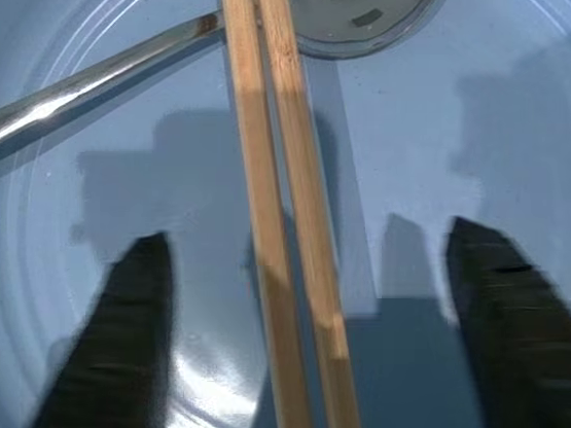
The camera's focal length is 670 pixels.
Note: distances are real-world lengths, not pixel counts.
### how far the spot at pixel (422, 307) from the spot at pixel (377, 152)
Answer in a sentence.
That's roughly 4.2 centimetres.

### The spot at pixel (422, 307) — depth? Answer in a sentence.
The depth is 17.1 centimetres.

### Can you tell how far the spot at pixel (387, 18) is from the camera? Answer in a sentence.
Its depth is about 17.5 centimetres.

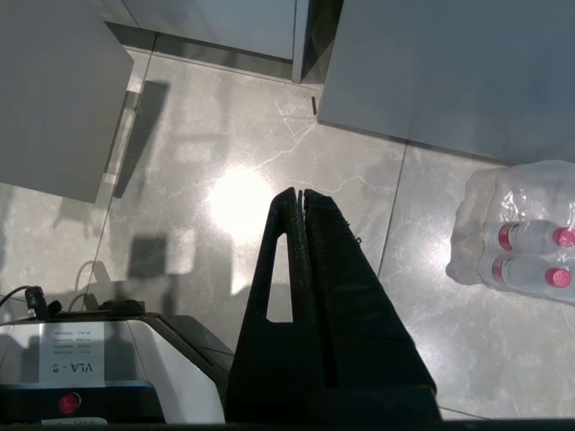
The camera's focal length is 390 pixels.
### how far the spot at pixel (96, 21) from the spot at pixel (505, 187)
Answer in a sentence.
That's roughly 73.9 centimetres.

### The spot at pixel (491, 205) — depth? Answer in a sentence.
The depth is 73.5 centimetres.

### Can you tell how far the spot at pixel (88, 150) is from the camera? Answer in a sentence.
Its depth is about 61.0 centimetres.

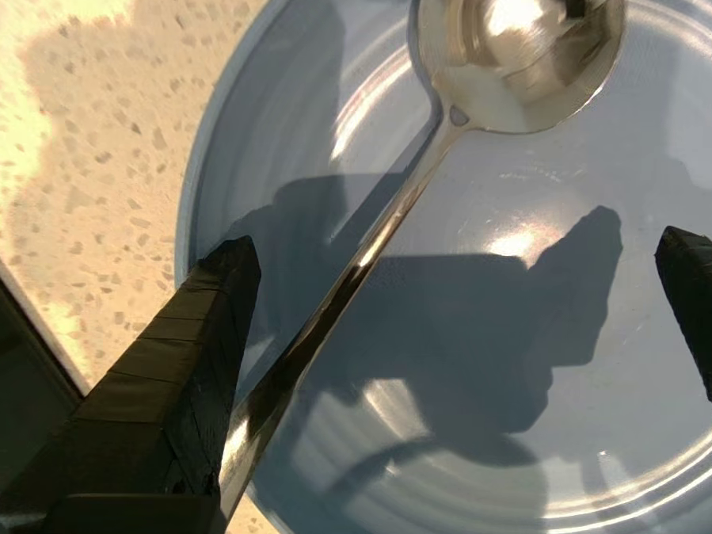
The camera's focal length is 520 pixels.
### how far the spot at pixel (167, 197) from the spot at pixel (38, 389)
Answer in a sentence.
That's roughly 6.5 centimetres.

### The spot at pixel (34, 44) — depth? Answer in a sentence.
The depth is 14.0 centimetres.

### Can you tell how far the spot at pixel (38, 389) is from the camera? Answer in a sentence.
Its depth is about 15.1 centimetres.

